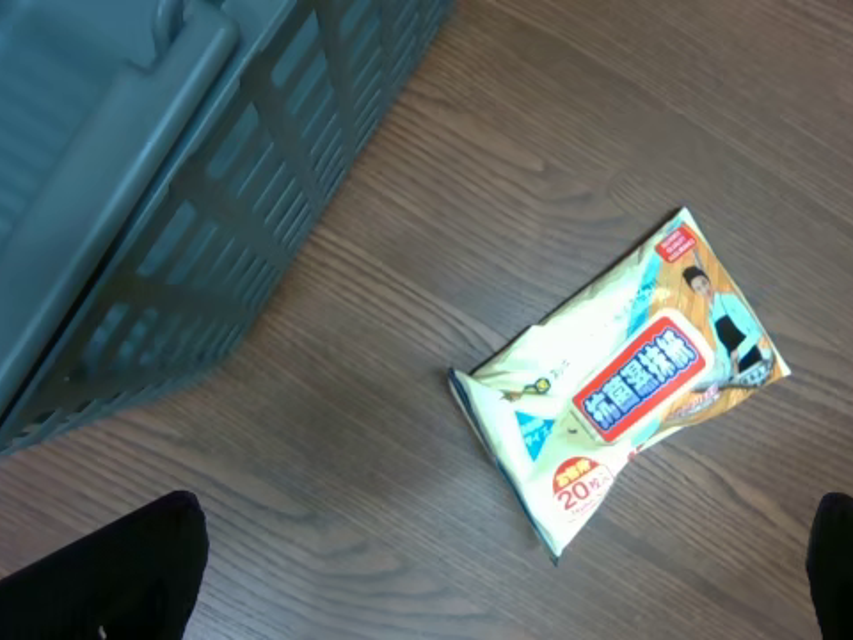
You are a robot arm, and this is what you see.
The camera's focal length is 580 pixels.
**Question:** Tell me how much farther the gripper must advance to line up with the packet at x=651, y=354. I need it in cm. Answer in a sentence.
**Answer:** Depth-wise, along the approach, the packet at x=651, y=354 lies in front of the fingers by 25.1 cm.

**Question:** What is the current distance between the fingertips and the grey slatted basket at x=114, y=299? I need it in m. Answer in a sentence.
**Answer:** The straight-line distance between the gripper tips and the grey slatted basket at x=114, y=299 is 0.130 m.

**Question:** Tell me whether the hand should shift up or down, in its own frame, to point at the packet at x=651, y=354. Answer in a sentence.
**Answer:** In gripper coordinates, the vertical direction toward the packet at x=651, y=354 is down.

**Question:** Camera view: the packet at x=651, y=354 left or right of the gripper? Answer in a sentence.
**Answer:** To grasp the packet at x=651, y=354, the jaws have to slide right.

